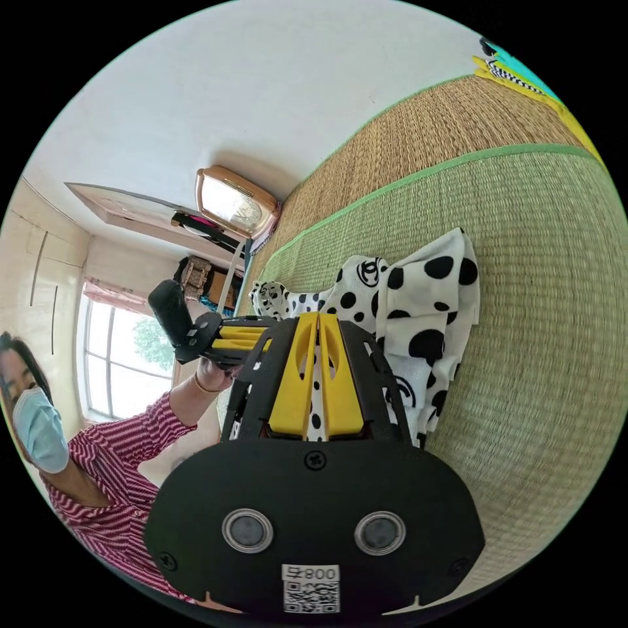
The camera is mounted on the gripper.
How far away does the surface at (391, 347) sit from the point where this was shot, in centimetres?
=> around 14.1 centimeters
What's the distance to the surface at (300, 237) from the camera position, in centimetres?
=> around 39.5 centimeters
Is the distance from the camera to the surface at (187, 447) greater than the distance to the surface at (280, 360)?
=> yes
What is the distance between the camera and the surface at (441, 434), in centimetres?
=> around 10.2 centimeters
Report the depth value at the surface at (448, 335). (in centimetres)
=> around 11.4 centimeters
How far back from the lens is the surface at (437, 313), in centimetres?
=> around 12.0 centimeters
